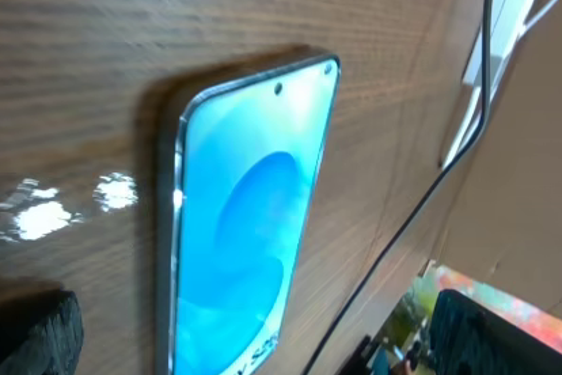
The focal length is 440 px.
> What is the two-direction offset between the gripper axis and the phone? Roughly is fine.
left: 0 cm; up: 3 cm
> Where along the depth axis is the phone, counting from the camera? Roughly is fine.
~11 cm
